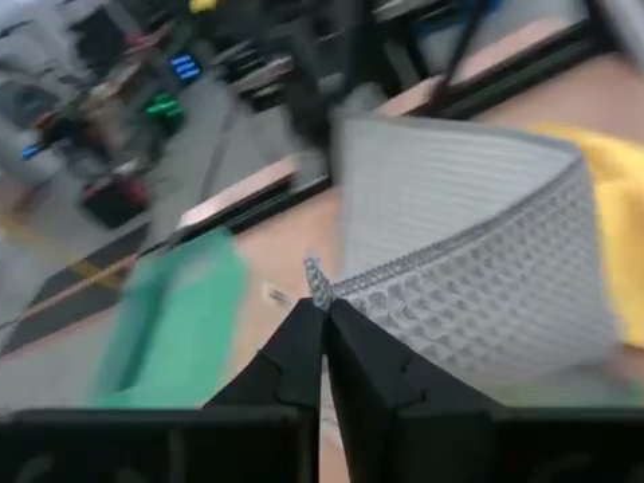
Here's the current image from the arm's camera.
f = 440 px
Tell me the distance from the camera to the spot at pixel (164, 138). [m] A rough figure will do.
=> 4.8 meters.
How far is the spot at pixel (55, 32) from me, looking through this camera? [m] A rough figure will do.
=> 4.7 meters.
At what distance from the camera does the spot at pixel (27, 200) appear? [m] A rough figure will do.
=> 5.1 meters.
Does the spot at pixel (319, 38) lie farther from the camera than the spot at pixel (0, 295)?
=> No.
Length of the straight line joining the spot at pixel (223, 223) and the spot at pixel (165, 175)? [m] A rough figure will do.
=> 3.7 meters.
